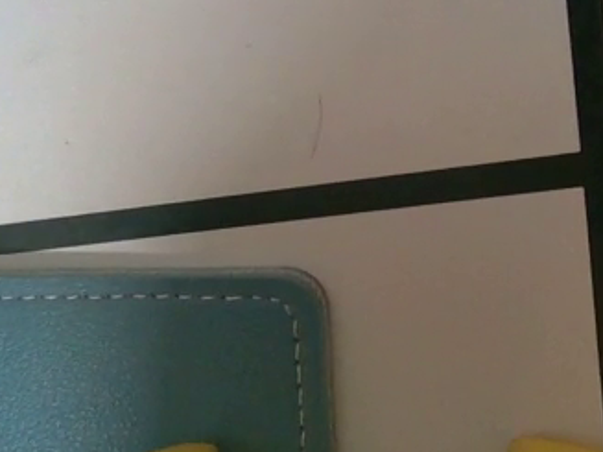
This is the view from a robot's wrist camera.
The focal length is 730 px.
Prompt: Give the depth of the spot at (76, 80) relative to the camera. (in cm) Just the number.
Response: 9.0

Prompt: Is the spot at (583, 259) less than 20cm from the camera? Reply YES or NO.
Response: YES.

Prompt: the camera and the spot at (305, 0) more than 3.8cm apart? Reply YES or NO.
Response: YES.

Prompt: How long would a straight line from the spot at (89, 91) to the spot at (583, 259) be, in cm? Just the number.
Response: 6.2

